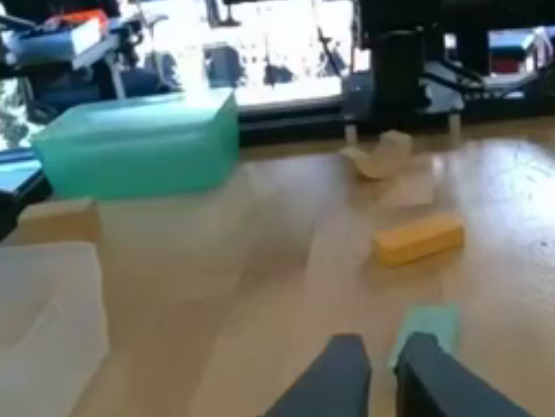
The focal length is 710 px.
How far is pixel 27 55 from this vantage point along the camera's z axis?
2.120m

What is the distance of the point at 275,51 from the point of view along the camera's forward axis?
9.411 feet

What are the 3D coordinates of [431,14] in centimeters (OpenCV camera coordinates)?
(15.3, -19.2, 70.6)

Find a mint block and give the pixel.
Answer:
[433,323]

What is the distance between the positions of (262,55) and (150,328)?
2497 mm

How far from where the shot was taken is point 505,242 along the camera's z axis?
50.4cm

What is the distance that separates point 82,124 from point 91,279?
33.8 cm

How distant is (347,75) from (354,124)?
0.114 m

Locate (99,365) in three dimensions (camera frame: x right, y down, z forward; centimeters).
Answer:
(-11.0, 9.8, 44.4)

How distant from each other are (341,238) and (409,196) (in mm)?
91

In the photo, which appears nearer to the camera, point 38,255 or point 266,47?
point 38,255

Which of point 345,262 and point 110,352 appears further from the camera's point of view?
point 345,262

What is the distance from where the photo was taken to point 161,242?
24.11 inches

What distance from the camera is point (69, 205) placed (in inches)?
25.79

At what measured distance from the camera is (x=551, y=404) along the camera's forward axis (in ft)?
1.099

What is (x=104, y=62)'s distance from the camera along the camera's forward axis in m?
2.391

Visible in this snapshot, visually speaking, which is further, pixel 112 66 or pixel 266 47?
pixel 266 47

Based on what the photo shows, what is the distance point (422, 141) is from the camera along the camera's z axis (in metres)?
0.739
